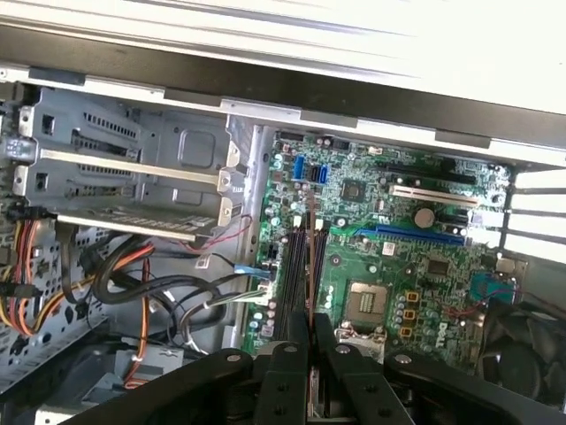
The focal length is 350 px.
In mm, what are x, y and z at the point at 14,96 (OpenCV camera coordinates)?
(-148, -66, 190)

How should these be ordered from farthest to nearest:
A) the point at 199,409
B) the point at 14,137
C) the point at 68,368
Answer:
the point at 68,368
the point at 14,137
the point at 199,409

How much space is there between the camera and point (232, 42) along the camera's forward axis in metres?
0.35

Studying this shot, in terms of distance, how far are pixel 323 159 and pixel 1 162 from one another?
0.823 ft

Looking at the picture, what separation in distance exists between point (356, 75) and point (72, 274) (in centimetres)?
27.3

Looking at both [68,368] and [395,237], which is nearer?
[68,368]

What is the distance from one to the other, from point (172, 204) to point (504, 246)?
0.34 metres

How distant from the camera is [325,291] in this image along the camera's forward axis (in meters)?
0.36

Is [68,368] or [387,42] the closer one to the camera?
[68,368]

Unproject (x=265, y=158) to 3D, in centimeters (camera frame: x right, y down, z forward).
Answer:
(-1.8, -5.8, 35.7)

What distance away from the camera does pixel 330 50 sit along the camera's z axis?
35.3cm

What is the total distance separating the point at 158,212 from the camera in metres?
0.32

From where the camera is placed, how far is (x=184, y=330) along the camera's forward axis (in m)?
0.32

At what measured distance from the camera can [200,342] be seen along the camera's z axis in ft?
1.21

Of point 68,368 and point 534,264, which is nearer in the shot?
point 68,368

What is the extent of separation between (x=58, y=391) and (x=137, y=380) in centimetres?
6.3

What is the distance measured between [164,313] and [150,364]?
2.08 inches

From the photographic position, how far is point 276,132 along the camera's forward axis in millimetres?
343

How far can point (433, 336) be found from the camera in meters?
0.36

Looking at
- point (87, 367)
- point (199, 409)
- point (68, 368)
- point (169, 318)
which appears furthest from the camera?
point (169, 318)

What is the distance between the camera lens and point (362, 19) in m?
0.35

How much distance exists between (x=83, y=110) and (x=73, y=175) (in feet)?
0.16

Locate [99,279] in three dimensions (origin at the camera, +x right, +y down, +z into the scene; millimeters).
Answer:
(-131, 45, 246)
